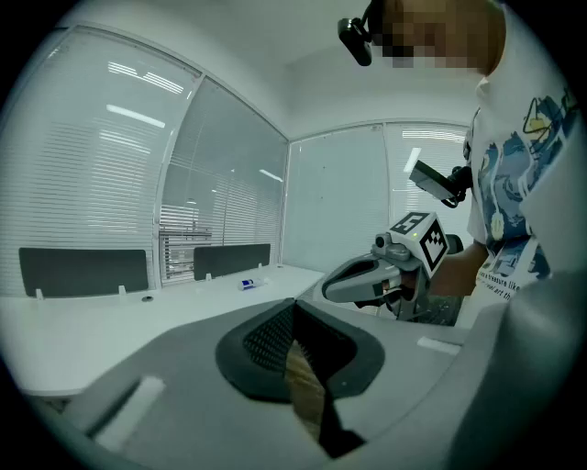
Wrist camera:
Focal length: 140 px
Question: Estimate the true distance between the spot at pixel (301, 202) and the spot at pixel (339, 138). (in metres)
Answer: Best guess: 0.852 metres.

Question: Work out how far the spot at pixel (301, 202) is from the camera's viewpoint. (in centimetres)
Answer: 154.1 centimetres, roughly.

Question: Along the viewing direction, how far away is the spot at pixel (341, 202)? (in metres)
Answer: Roughly 1.312 metres.

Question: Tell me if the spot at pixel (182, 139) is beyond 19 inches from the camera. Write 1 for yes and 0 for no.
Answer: 1

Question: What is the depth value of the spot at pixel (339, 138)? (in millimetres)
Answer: It's about 1317 millimetres away.

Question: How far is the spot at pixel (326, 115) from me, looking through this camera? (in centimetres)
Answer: Roughly 137.7 centimetres.

